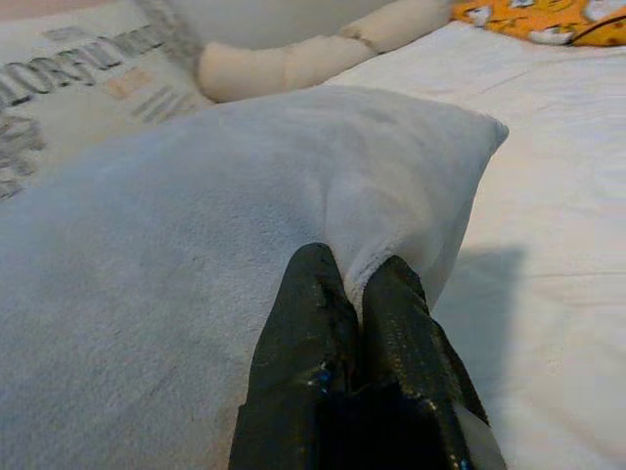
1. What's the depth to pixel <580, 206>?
About 0.388 m.
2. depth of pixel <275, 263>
About 0.101 m.
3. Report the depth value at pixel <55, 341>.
About 0.088 m.
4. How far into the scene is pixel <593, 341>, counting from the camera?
About 0.284 m.
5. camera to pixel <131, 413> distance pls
About 0.078 m.
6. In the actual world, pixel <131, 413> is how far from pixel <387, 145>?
About 0.127 m.
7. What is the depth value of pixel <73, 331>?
About 0.089 m.
